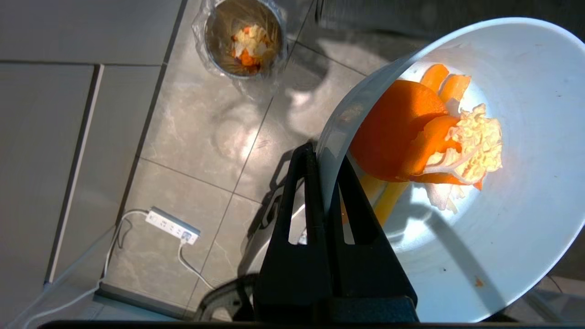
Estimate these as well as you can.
From the camera, how far is the spot at (x=162, y=181)? Tell me briefly. The spot at (x=162, y=181) sits about 114.2 cm away.
The spot at (x=167, y=198) to the spot at (x=337, y=77), how far? Tell me briefly. Somewhere around 79.3 cm.
Please tell me the depth of the spot at (x=167, y=198) as seen from the camera. Tell me briefly. The camera is 116.6 cm from the spot at (x=167, y=198).
Where along the depth axis is the spot at (x=33, y=306), counting from the camera? Tell me briefly. That's 72.6 cm.
From where this photo was taken, how far away is the spot at (x=42, y=104)? Tell me briefly. 48.7 cm from the camera.
